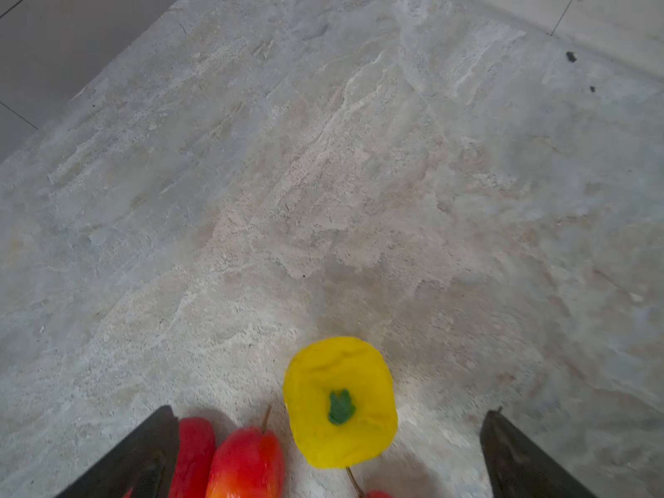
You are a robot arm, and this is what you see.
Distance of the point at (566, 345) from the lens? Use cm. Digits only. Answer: 18.1
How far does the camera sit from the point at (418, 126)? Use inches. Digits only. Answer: 9.9
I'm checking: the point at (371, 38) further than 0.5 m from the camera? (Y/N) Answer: N
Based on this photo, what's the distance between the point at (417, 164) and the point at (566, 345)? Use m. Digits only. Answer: 0.164
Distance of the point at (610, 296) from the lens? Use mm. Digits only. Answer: 187
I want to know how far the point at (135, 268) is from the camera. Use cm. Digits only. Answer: 24.4
